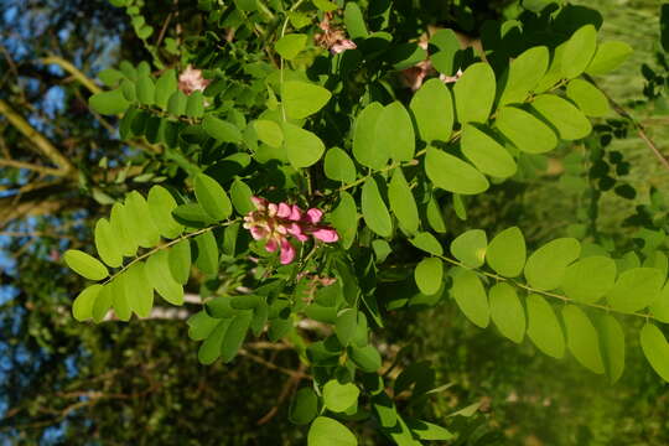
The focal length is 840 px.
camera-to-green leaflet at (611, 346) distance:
45.3 cm
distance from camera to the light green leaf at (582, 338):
45.6 cm
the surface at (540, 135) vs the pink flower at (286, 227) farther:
The pink flower at (286, 227)
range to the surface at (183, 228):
49.7 cm
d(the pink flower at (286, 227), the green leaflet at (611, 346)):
19.5 cm
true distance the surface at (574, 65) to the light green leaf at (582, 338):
14.8 cm
